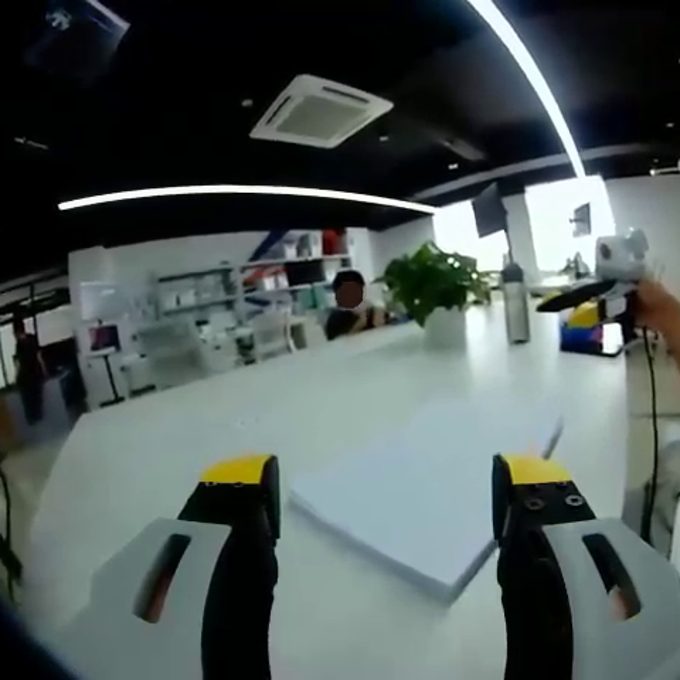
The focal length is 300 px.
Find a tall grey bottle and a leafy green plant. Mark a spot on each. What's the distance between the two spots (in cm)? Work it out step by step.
Tall grey bottle: at (512, 276), depth ≈ 80.7 cm
Leafy green plant: at (427, 279), depth ≈ 89.1 cm
Gap across the image ≈ 24.3 cm
Depth gap = 89.1 - 80.7 = 8.4 cm
Distance = √(gap across the image² + depth gap²) = √(24.3² + 8.4²) = 25.7 cm
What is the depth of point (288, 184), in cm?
405.4
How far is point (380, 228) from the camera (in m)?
6.81
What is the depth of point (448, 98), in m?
2.48
